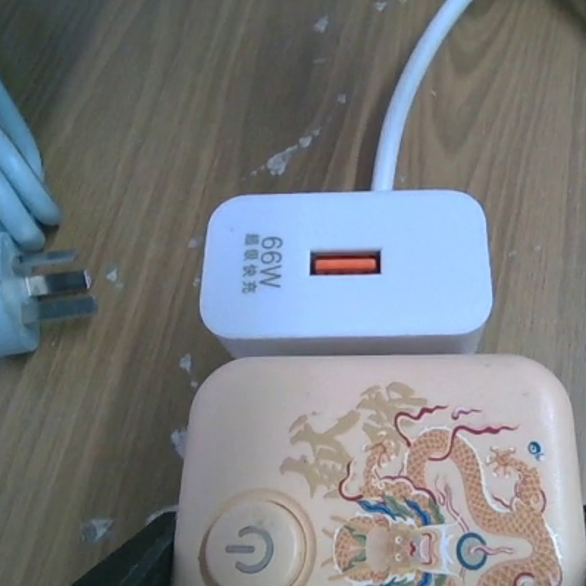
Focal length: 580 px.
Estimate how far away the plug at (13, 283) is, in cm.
16.9
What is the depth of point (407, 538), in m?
0.074
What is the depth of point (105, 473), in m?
0.169
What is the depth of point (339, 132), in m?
0.210
